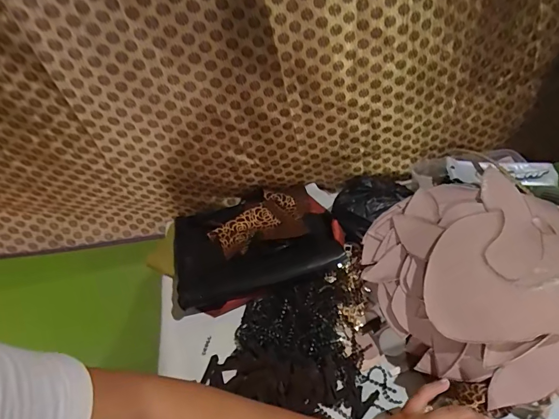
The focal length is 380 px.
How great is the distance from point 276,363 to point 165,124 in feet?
1.236

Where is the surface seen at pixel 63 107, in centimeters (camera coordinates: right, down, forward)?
(-30.6, -14.5, 53.7)

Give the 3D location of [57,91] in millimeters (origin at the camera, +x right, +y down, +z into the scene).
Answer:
(-304, -161, 518)

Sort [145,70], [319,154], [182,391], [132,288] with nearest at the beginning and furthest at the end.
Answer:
[182,391], [145,70], [319,154], [132,288]

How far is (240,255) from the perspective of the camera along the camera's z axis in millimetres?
590

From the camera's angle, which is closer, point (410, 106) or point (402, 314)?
point (402, 314)

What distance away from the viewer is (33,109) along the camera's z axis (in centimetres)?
53.4

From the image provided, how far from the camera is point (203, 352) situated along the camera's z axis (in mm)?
511

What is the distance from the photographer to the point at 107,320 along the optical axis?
88.8cm

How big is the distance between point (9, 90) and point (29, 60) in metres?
0.058

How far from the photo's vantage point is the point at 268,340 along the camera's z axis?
0.490m

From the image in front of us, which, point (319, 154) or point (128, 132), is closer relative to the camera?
point (128, 132)

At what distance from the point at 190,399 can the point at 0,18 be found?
1.577 ft

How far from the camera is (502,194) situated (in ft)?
1.677

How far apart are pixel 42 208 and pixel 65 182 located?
0.110 metres

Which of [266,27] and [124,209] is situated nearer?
[266,27]

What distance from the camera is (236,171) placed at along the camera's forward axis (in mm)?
673

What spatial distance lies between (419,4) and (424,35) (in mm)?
45

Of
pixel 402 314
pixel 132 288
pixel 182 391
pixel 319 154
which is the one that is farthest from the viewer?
pixel 132 288

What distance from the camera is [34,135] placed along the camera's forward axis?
0.569 m

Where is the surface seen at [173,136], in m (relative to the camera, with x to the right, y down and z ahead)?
(-0.166, -0.114, 0.594)

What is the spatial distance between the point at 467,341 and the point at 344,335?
0.160 metres

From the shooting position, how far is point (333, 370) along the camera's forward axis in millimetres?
478
